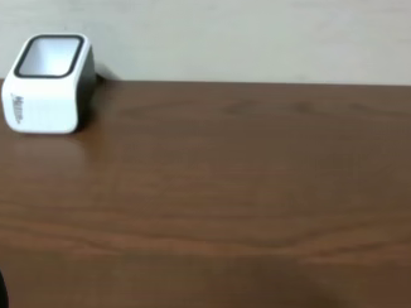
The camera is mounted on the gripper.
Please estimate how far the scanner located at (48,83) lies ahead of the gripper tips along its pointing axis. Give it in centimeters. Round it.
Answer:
37cm more.
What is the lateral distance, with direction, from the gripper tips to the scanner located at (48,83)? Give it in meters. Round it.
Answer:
0.17m left or so.
